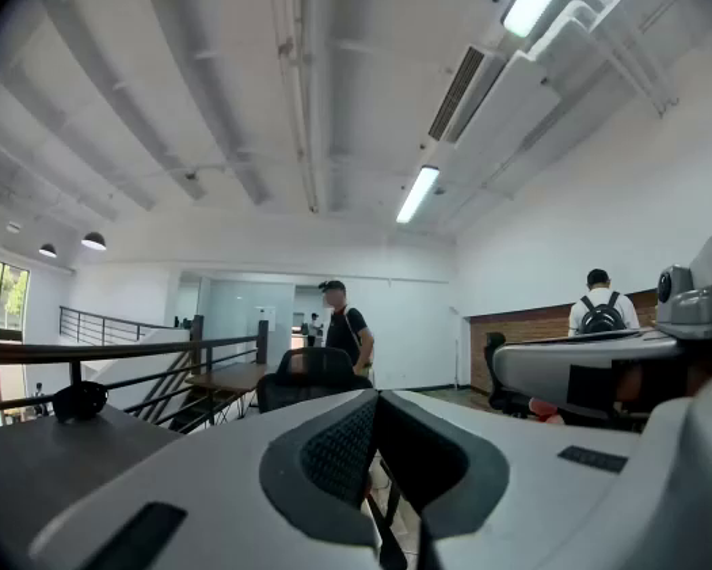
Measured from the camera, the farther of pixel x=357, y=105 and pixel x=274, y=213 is pixel x=274, y=213.
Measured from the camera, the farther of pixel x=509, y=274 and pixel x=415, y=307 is pixel x=415, y=307.
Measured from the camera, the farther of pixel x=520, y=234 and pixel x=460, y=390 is pixel x=460, y=390.
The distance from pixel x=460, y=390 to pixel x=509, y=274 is 7.3 ft.
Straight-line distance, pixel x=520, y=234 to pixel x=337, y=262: 9.6 ft.
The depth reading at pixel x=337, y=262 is 11.9 ft.
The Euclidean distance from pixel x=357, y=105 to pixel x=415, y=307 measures 10.4 ft.
